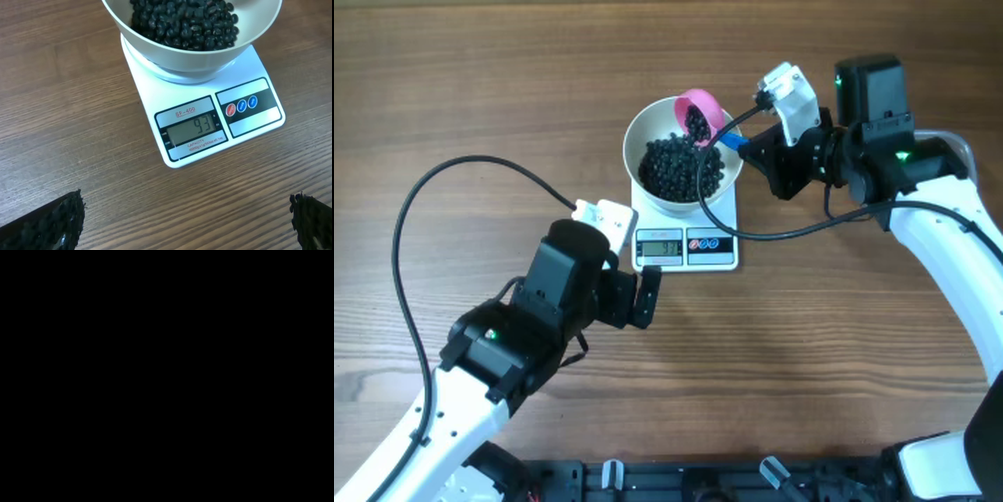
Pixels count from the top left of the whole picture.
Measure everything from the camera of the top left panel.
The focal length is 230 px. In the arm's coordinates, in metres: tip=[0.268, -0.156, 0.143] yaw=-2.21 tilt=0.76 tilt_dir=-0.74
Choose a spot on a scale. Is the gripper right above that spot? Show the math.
Scale: at (256, 69)
Spot straight below the gripper: (178, 200)
Error right in the image ≈ 0.088 m
Error up in the image ≈ 0.150 m
Image right, in the arm's axes = (cos(yaw), sin(yaw)) = (cos(-2.21), sin(-2.21)) = (-0.597, -0.803)
Image up, in the arm's axes = (-sin(yaw), cos(yaw)) = (0.803, -0.597)
Move = error right × image right + error up × image up = 0.088 × (-0.597, -0.803) + 0.150 × (0.803, -0.597) = (0.068, -0.160) m
New position = tip + move = (0.268, -0.156) + (0.068, -0.160) = (0.336, -0.316) m
Distance to move = √(0.068² + (-0.160)²) = 0.174 m
Lined up (within 0.02 m)? 0.174 ≥ 0.02, so no
